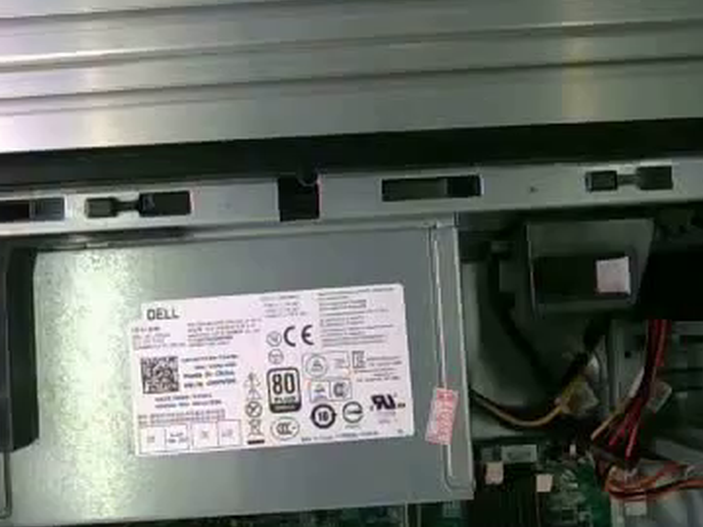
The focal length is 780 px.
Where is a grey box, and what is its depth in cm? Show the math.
Position in the image: (79, 477)
Edge pixels: (37, 385), (463, 359)
Apparent span = √((463 - 37)² + (385 - 359)²) = 427 px
Physical span ≈ 11.9 cm
Depth = focal length · physical span / apparent span = 780 · 11.9 / 427 = 21.7 cm
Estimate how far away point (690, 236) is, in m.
0.30
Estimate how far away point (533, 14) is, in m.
0.39
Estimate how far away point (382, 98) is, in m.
0.38
